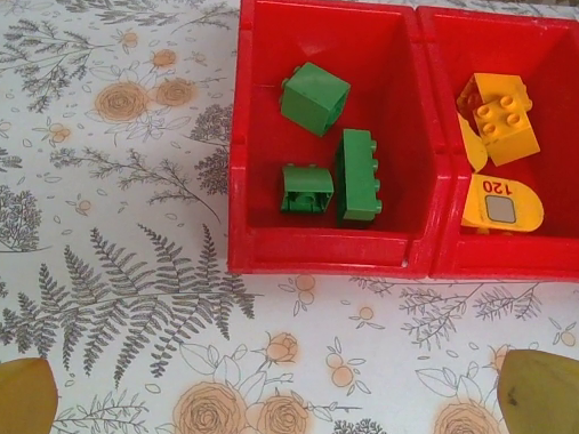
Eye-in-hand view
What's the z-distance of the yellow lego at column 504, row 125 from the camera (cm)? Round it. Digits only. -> 31
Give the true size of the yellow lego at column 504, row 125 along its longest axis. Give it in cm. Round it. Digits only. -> 5
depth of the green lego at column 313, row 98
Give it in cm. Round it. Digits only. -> 32
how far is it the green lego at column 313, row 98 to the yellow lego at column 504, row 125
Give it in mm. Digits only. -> 135
